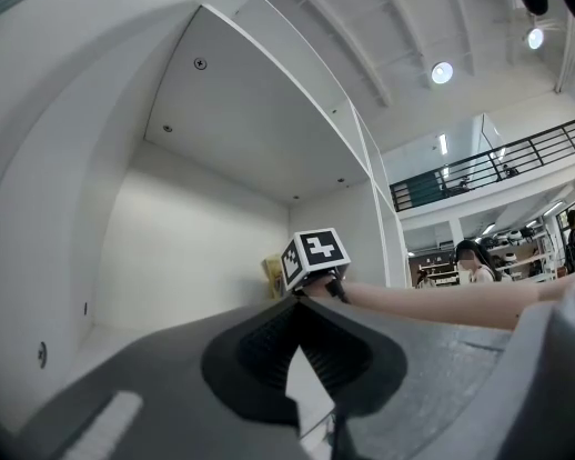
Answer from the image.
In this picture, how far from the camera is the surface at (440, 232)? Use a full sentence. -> The surface at (440, 232) lies at roughly 307.3 cm from the camera.
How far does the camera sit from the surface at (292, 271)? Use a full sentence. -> Relative to the camera, the surface at (292, 271) sits at a depth of 23.7 cm.
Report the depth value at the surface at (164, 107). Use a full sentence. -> From where the picture was taken, the surface at (164, 107) is about 16.9 cm away.
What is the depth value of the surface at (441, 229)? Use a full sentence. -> Looking through the camera, the surface at (441, 229) is about 295.3 cm away.
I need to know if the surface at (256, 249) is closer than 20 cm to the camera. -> no
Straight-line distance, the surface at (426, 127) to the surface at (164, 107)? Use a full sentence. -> A straight line from the surface at (426, 127) to the surface at (164, 107) would be 537.2 cm long.
